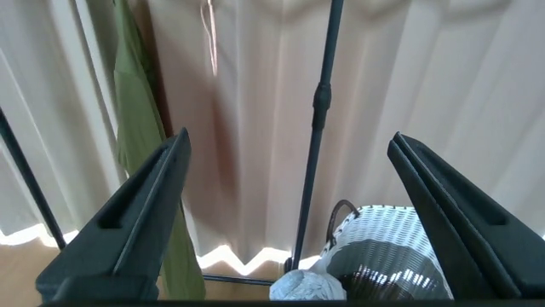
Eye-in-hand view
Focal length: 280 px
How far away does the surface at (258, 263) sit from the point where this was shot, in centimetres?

107.8 centimetres

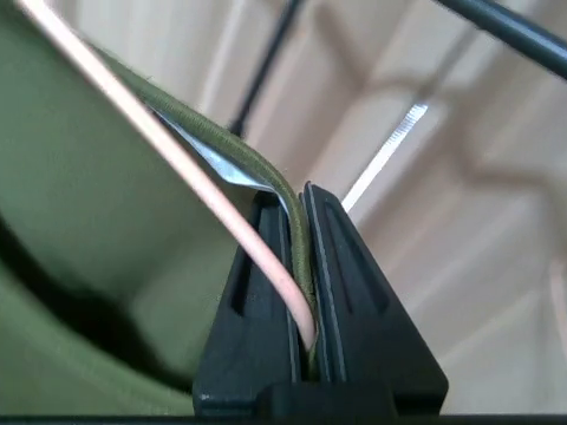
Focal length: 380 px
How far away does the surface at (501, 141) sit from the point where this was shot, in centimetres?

47.9 centimetres

